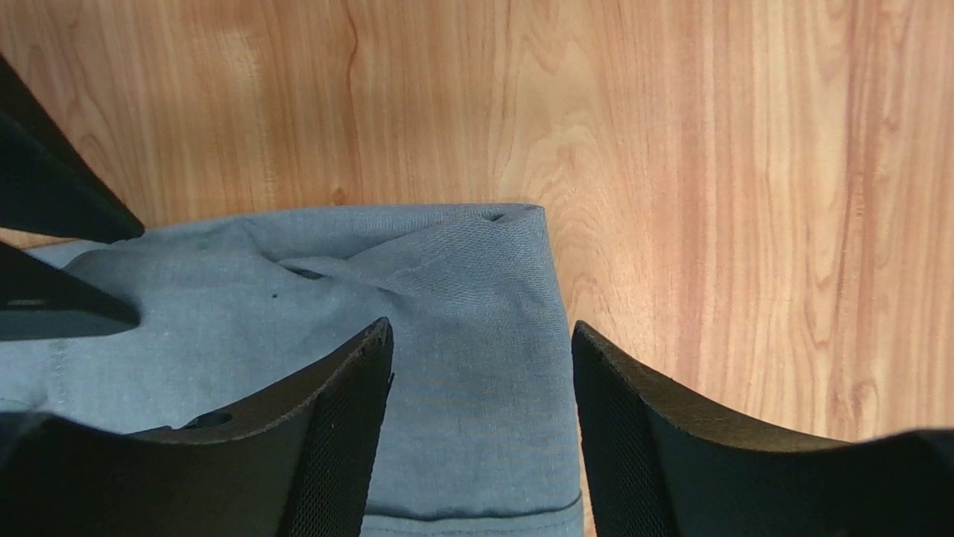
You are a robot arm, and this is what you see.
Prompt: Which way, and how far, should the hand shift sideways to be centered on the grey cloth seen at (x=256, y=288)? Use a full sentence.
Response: Lining my fingers up with the grey cloth seen at (x=256, y=288) takes a sideways move of 87 mm left.

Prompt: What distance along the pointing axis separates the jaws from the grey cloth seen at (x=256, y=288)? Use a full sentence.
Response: Measured along the approach axis, the fingertips are short of the grey cloth seen at (x=256, y=288) by 33 mm.

